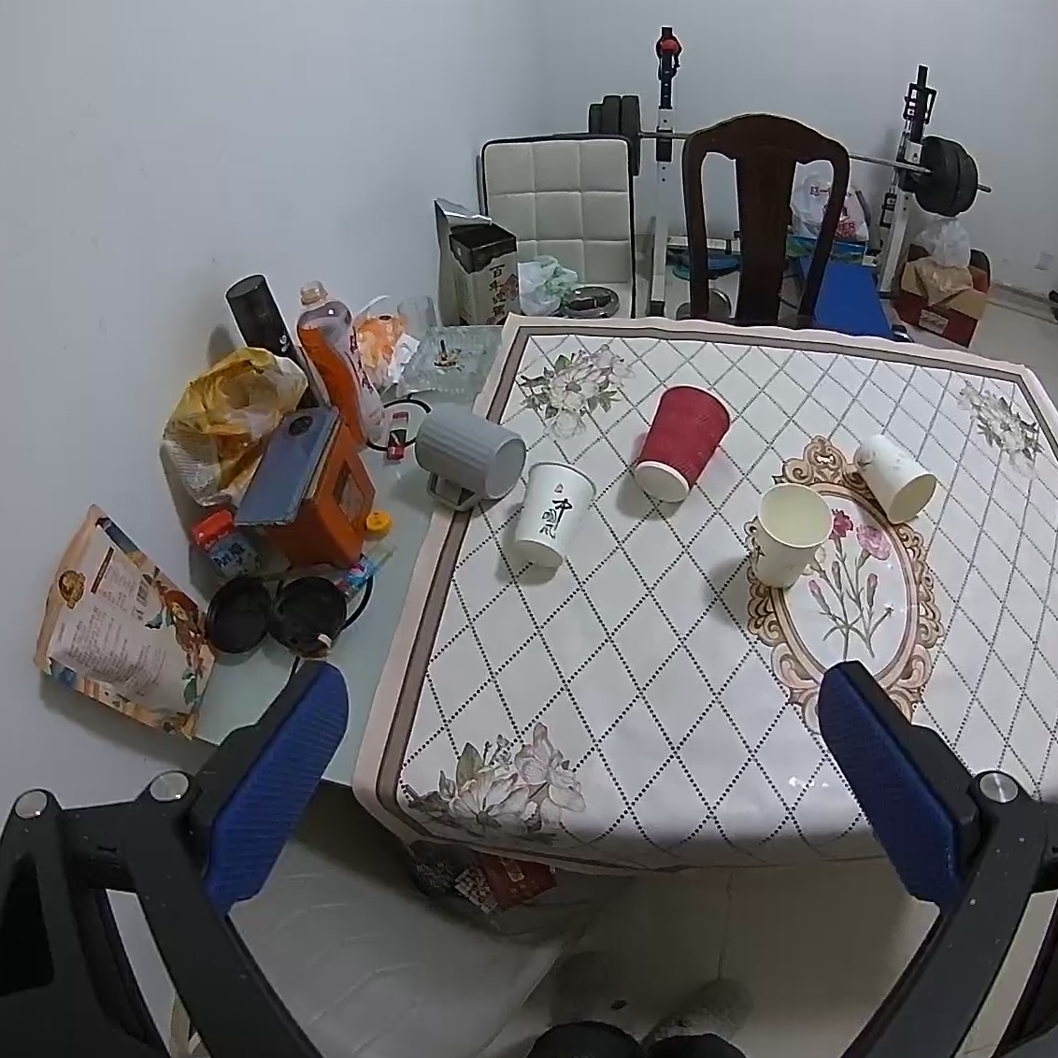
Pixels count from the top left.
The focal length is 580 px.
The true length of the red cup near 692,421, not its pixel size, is 13.4 cm.
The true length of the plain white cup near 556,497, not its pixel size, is 10.3 cm.
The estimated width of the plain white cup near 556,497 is 5.9 cm.
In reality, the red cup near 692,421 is 7.4 cm wide.
